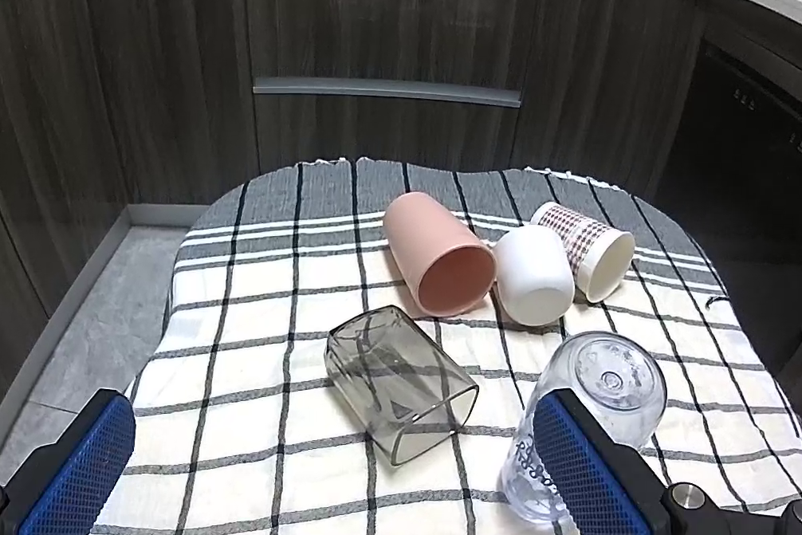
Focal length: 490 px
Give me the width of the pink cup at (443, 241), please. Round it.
7 cm

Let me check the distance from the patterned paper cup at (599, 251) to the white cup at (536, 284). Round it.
8 cm

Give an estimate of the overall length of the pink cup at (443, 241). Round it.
12 cm

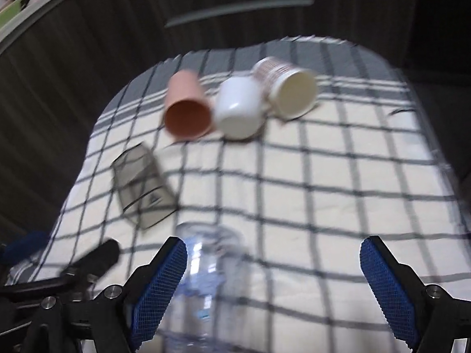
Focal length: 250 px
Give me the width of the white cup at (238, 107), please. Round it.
6 cm

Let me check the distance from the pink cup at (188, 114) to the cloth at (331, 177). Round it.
22 cm

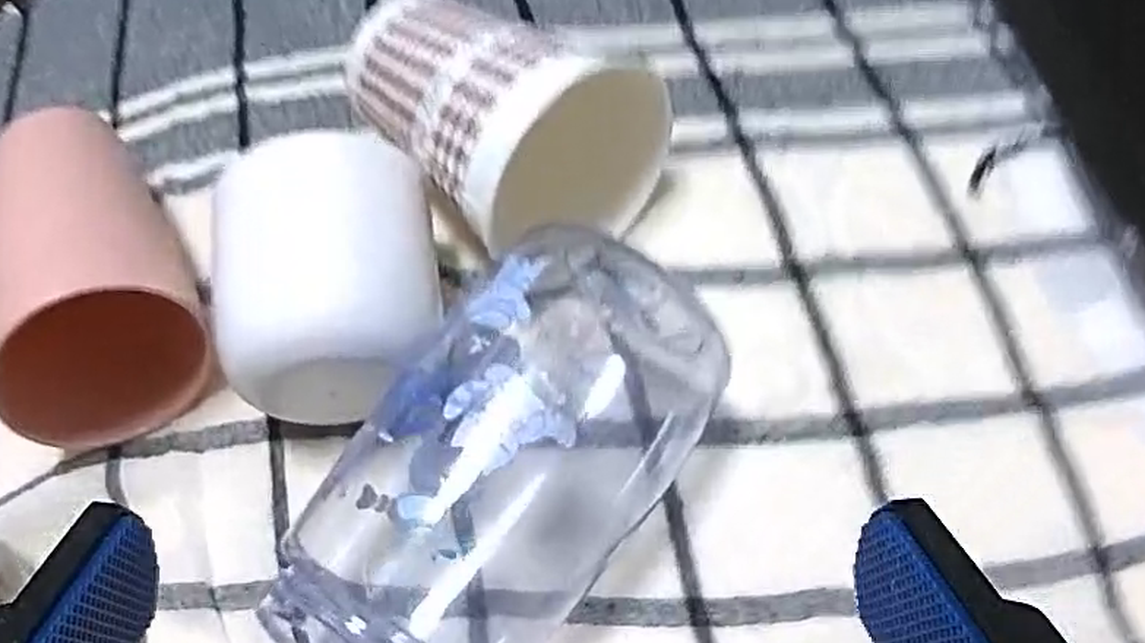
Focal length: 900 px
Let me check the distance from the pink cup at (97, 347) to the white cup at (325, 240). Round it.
10 cm

